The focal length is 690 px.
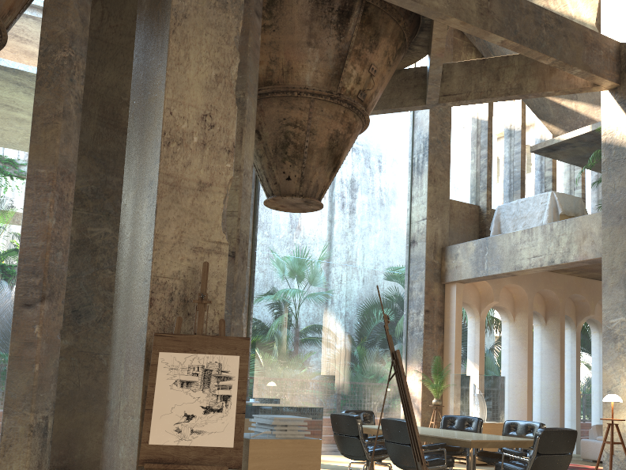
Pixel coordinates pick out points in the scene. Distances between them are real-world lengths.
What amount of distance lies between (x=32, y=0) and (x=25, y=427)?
496 centimetres

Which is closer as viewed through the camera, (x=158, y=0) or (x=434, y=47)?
(x=158, y=0)

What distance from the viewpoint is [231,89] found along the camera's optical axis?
596 centimetres

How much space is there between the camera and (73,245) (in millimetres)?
8566

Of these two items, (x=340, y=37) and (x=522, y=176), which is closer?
(x=340, y=37)

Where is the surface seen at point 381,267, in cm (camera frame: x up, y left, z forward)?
(-269, -556, 5644)

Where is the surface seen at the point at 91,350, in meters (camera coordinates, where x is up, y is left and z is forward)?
(-1.47, 2.80, 8.73)

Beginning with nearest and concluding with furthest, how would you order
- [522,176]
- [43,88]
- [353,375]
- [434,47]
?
[43,88], [434,47], [522,176], [353,375]

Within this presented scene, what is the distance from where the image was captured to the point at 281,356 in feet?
158

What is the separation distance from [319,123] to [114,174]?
2689 mm

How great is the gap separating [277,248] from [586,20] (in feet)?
139

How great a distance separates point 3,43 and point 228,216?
3308 mm

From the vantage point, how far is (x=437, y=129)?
46.2 feet

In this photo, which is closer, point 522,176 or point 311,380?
point 522,176

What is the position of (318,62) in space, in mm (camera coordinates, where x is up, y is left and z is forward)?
(2137, -76, 8911)

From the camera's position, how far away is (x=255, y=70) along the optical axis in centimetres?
794

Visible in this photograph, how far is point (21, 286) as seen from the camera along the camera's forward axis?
6340 millimetres

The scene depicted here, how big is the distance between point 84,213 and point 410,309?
23.1 feet

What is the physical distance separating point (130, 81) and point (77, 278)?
2.65 m

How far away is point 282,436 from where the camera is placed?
2915 cm

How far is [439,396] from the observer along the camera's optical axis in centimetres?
1238

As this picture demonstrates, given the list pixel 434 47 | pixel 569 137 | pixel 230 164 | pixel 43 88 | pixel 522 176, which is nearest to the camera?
pixel 230 164

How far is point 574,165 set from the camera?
53.1 feet
